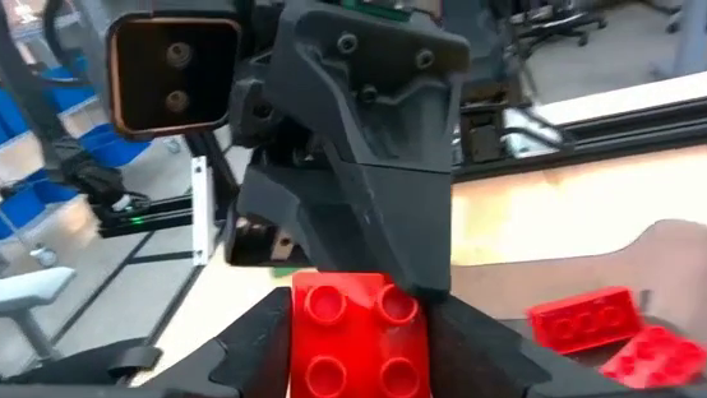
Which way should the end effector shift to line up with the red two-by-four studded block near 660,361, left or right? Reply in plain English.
Right, as far as I can tell.
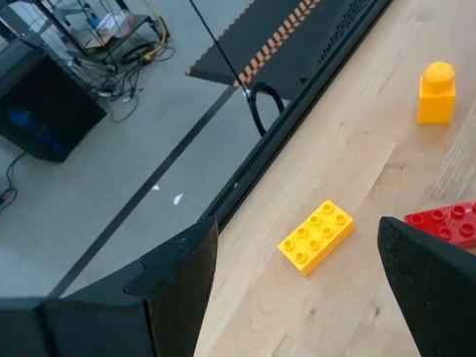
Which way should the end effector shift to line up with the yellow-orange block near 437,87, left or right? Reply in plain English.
Right, as far as I can tell.
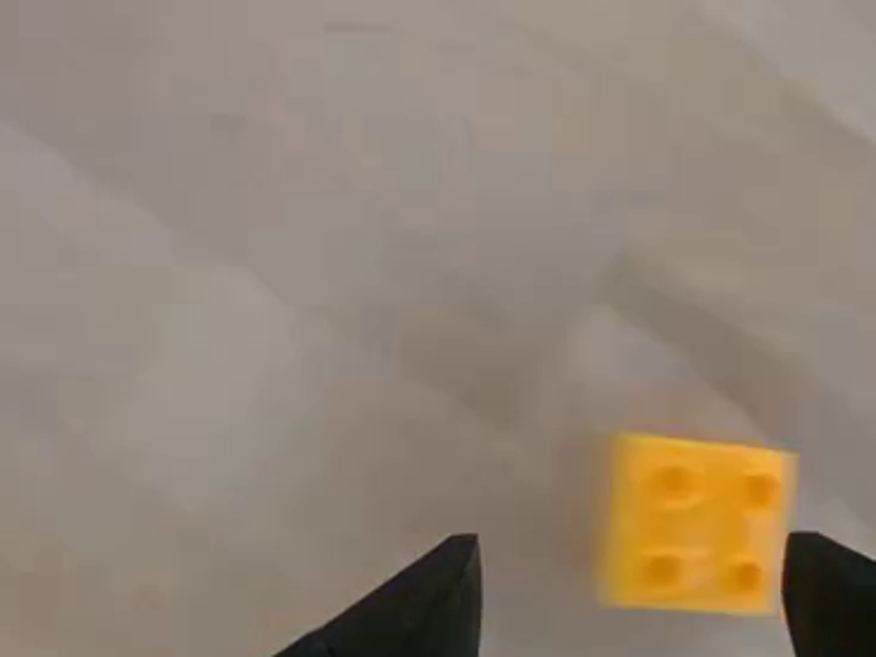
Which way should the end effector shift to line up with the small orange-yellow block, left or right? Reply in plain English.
Right, as far as I can tell.
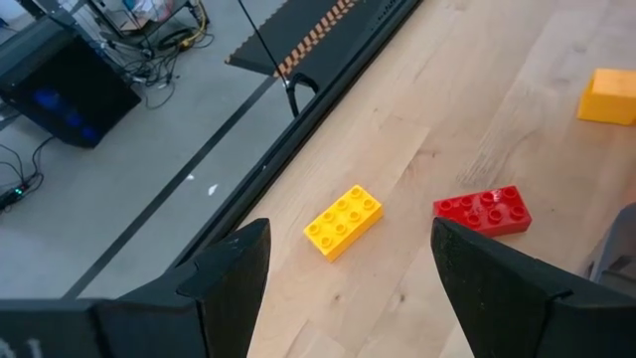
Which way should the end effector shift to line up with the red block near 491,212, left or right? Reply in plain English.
Right, as far as I can tell.
